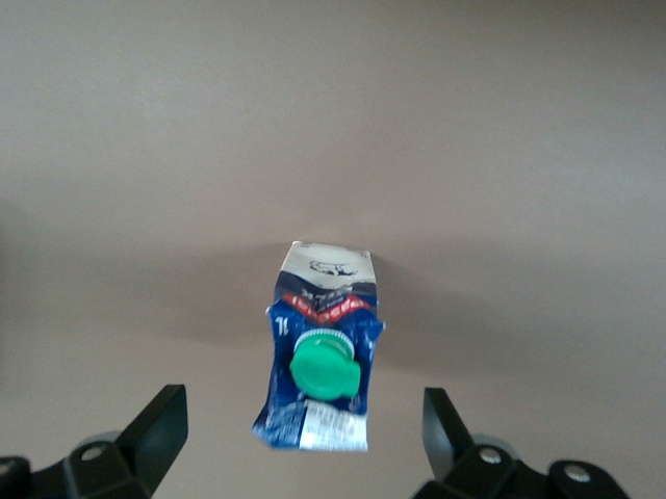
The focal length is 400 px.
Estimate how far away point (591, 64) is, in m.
0.35
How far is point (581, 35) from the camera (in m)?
0.35
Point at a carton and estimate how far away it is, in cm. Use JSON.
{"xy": [322, 355], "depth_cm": 21.1}
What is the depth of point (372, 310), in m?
0.25
